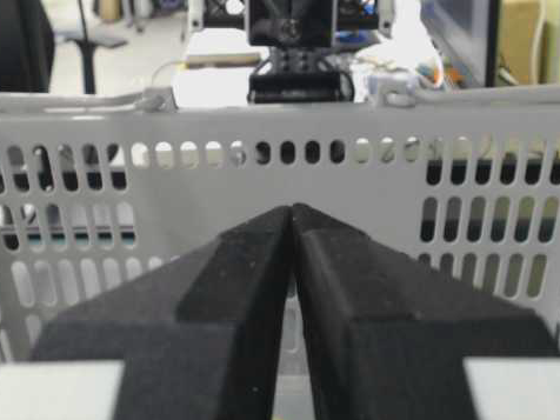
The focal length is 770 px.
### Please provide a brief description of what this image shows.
The dark fingers of a gripper, with pale patches near the bottom corners, extend into a light grey container with slotted sides, beyond which a cluttered indoor workspace is visible.

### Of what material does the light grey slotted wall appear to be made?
It appears to be plastic.

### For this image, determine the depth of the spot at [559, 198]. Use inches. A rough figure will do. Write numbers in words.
sixteen inches

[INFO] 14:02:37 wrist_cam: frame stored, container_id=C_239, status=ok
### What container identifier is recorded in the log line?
C_239

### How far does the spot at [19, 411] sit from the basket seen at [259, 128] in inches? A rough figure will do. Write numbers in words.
twelve inches

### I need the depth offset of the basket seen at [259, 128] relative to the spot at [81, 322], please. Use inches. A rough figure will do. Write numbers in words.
twelve inches

